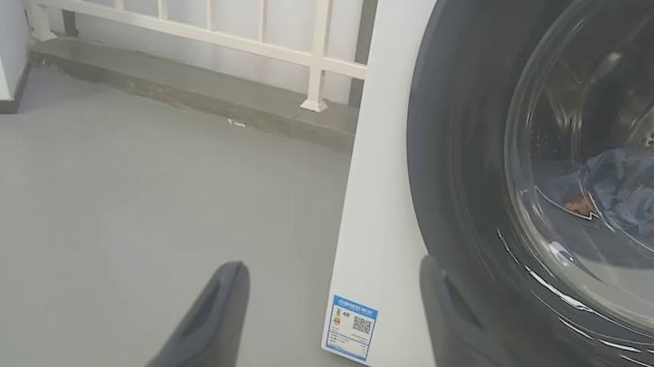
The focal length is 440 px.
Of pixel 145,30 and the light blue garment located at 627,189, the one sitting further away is pixel 145,30.
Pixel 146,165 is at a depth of 45.7 inches.
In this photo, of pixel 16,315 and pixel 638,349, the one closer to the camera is pixel 638,349.
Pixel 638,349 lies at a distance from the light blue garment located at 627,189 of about 7.7 inches.
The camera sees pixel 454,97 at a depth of 16.8 inches.
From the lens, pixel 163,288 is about 30.6 inches away.
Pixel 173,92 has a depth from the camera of 58.6 inches.
